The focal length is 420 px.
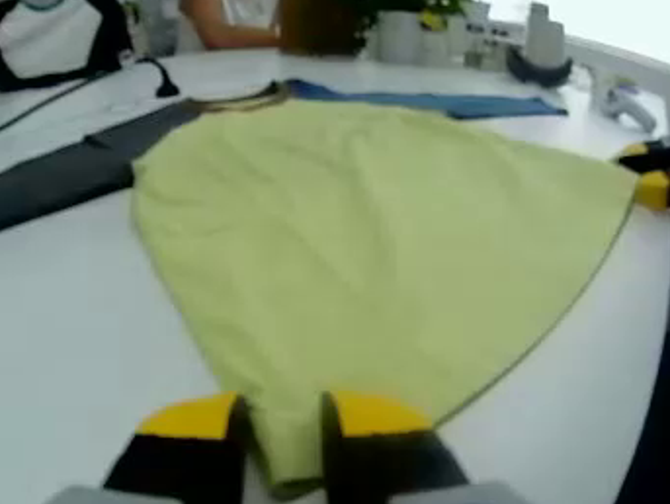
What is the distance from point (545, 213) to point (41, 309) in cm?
29.1

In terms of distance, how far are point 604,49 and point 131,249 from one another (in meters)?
2.47

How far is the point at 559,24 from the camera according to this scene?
82.5 cm

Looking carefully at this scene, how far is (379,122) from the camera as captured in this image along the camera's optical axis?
38.5 centimetres

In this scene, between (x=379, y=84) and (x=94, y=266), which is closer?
(x=94, y=266)

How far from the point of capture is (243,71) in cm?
71.8

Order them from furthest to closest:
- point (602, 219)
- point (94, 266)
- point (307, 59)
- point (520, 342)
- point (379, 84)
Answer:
1. point (307, 59)
2. point (379, 84)
3. point (602, 219)
4. point (94, 266)
5. point (520, 342)

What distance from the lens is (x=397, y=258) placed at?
0.648 feet

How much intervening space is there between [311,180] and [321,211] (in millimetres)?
44

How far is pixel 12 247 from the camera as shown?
18.4 cm

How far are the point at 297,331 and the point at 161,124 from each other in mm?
314

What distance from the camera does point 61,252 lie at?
184 millimetres

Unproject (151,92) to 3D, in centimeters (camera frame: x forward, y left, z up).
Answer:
(54.4, 27.8, 24.2)

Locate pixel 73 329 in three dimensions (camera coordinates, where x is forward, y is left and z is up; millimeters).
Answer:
(141, 106, -35)

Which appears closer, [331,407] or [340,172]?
[331,407]

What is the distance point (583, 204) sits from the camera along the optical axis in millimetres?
256

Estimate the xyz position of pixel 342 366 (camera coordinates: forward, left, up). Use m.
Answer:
(0.140, -0.003, -0.040)

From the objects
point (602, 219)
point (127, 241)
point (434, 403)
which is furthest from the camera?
point (602, 219)

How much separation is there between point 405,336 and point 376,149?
7.97 inches

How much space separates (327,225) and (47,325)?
14.9 centimetres

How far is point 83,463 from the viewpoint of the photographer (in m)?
0.10

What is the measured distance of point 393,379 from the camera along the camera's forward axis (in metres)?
0.14
